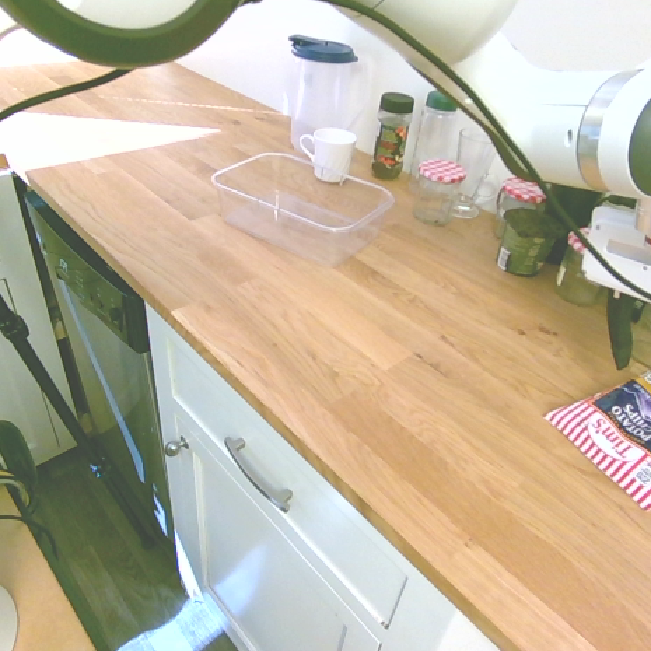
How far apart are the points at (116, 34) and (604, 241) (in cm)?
52.8
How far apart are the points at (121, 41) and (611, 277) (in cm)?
53.8
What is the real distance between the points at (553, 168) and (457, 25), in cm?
21.3
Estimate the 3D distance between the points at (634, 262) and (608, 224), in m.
0.048
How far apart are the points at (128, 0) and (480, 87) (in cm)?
32.0
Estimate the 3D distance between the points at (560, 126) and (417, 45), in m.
0.185
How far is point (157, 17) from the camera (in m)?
0.194
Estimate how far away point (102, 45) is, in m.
0.199
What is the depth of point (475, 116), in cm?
46.8
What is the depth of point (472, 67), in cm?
41.7
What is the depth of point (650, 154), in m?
0.387
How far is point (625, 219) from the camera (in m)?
0.552
